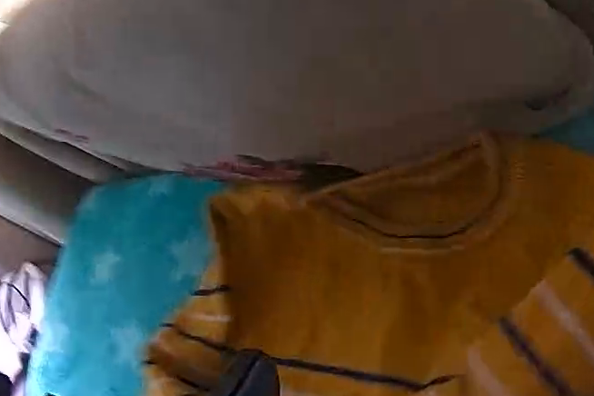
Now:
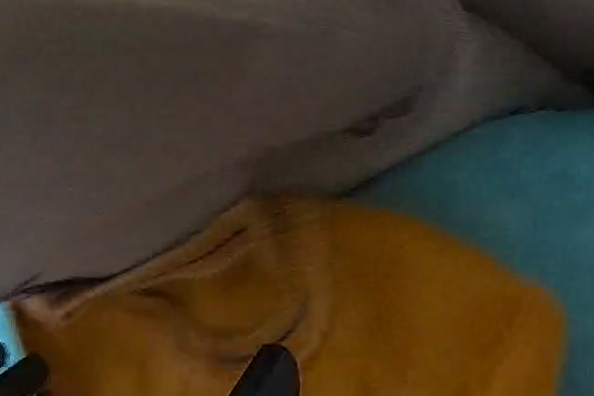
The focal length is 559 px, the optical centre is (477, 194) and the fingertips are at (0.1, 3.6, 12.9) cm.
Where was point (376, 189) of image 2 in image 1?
[540, 137]
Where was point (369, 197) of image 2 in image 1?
[535, 141]
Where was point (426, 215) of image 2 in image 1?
[575, 145]
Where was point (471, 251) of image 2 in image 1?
out of view
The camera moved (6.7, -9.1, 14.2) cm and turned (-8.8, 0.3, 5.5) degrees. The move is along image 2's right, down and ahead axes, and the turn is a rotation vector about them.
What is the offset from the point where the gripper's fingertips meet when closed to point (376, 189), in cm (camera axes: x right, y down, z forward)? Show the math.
Same point in image 1: (540, 137)
Lens distortion: small
Corrected for the turn = (540, 137) rotated by (8.8, -0.3, -5.5) degrees = (529, 42)
Parallax in x = 529 - 376 = 153 px
Pixels from centre = 529 - 477 = 52 px
Depth = (focal length * move right - pixels from centre * move ahead) / parallax = (559 * 6.7 - 52 * 14.2) / 153 = (3745.3 - 738.4) / 153 = 3006.9 / 153 = 19.7 cm
Right of the camera = (x - centre x) * depth / focal length = (376 - 477) * 19.7 / 559 = -3.6 cm
Down from the camera = (y - centre y) * depth / focal length = (189 - 194) * 19.7 / 559 = -0.2 cm
From the fingertips = (right, down, depth) - fingertips = (-3.6, -0.2, 19.7) - (0.1, 3.6, 12.9) = (-3.7, -3.8, 6.8) cm
Between the fingers? no
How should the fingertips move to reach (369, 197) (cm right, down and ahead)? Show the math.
Same point in image 1: (535, 141)
Lens distortion: small
Corrected for the turn = (535, 141) rotated by (8.8, -0.3, -5.5) degrees = (524, 47)
Parallax in x = 524 - 369 = 155 px
Pixels from centre = 524 - 477 = 47 px
Depth = (focal length * move right - pixels from centre * move ahead) / parallax = (559 * 6.7 - 47 * 14.2) / 155 = (3745.3 - 667.4) / 155 = 3077.9 / 155 = 19.9 cm
Right of the camera = (x - centre x) * depth / focal length = (369 - 477) * 19.9 / 559 = -3.8 cm
Down from the camera = (y - centre y) * depth / focal length = (197 - 194) * 19.9 / 559 = 0.1 cm
From the fingertips = (right, down, depth) - fingertips = (-3.8, 0.1, 19.9) - (0.1, 3.6, 12.9) = (-3.9, -3.5, 7.0) cm
Between the fingers? no
